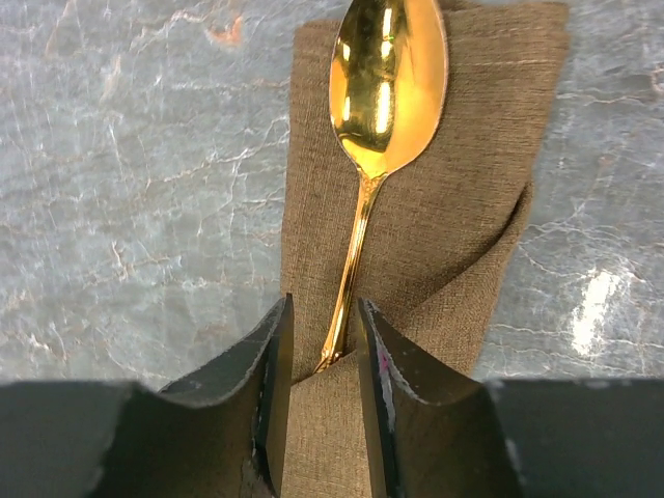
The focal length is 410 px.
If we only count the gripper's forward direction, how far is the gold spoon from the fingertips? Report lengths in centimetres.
6.5 cm
